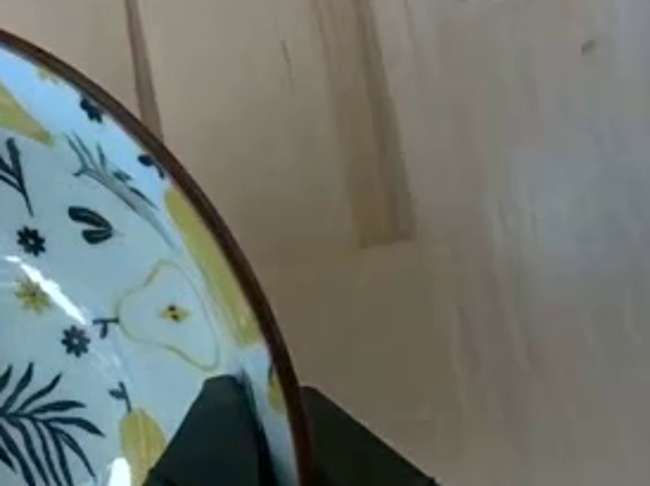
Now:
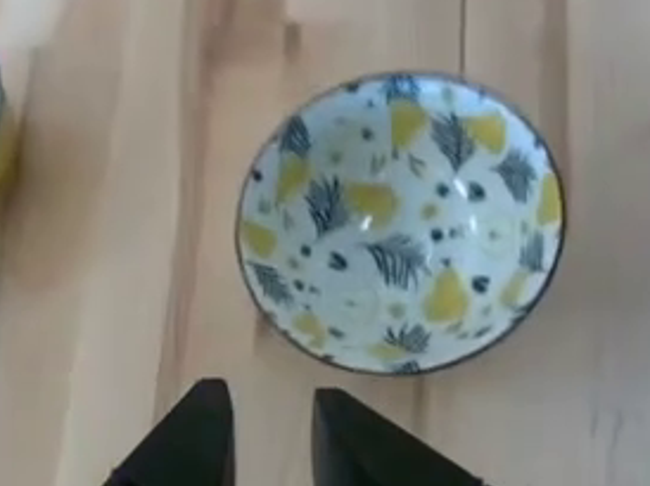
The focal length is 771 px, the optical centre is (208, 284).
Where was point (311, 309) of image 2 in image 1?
out of view
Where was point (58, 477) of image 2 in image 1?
out of view
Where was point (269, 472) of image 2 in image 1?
out of view
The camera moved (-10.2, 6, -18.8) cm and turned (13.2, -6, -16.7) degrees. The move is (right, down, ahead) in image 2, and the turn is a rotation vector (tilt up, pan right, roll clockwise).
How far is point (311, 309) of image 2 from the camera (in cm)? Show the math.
In image 1: out of view, so can't triangulate
Estimated depth ~ 31.8 cm
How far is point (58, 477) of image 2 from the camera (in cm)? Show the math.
In image 1: out of view, so can't triangulate
Estimated depth ~ 36.0 cm
